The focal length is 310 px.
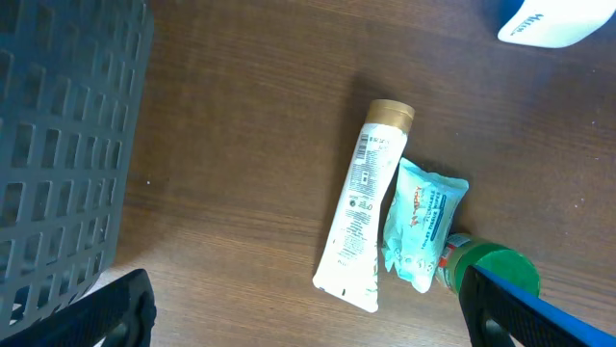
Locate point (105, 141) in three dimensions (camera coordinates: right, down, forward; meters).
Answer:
(-0.186, -0.030, 0.283)

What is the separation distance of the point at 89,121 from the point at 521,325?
0.298 meters

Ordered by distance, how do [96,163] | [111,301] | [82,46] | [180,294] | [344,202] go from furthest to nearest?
[180,294]
[344,202]
[96,163]
[82,46]
[111,301]

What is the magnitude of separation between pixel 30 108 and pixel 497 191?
1.404ft

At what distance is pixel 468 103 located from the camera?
0.361 meters

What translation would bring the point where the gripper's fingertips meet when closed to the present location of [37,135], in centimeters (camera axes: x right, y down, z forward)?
(-16.9, -5.8, 9.8)

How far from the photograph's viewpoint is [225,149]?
35.4cm

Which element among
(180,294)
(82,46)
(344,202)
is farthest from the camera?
(180,294)

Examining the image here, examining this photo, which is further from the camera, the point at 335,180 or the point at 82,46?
the point at 335,180

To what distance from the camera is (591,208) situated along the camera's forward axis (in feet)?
1.191

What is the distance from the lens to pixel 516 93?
0.363 meters

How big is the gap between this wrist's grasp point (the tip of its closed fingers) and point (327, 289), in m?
0.260

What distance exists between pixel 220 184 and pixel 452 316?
307 millimetres

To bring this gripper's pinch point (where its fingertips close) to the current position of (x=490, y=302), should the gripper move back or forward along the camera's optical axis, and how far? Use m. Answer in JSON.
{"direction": "back", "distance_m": 0.019}

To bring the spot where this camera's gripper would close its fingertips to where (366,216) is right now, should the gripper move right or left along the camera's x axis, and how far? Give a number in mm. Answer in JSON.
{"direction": "right", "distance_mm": 58}

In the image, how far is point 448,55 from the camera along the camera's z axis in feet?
1.186

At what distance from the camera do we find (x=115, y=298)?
0.082m

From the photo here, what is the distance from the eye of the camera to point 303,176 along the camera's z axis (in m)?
0.356

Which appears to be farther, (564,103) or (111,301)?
(564,103)

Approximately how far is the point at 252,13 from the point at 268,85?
8.5cm

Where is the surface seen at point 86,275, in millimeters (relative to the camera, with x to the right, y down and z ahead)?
(-206, 93, 285)

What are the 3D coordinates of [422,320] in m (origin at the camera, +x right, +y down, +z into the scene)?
(0.130, 0.168, 0.358)

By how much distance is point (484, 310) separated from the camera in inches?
3.09

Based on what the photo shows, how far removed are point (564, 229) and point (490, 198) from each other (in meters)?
0.096

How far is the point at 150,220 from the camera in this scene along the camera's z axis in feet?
1.154

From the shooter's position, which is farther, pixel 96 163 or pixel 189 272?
pixel 189 272

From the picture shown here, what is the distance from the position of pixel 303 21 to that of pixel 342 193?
0.201 m
